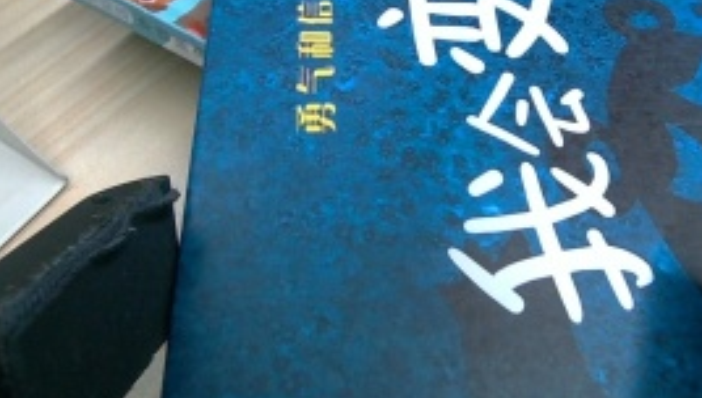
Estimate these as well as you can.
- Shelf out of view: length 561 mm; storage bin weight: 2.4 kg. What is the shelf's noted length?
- 561 mm
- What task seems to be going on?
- Possibly handling a book
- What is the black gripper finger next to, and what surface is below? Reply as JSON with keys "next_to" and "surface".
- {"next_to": "blue book", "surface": "pale wood-look tabletop"}
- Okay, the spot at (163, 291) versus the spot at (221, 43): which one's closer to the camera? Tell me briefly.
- I'd say the spot at (163, 291).
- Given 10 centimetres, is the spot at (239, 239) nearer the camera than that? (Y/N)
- Y
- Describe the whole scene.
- A dark blue cover with large white and small yellow Chinese characters fills most of the view, resting on a pale wood-look surface. A black gripper finger is at the left edge. Part of a colourful item shows at the top left, and a pale grey corner shows at the left.
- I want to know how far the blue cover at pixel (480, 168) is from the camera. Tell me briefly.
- Roughly 9.2 centimetres from the viewpoint.
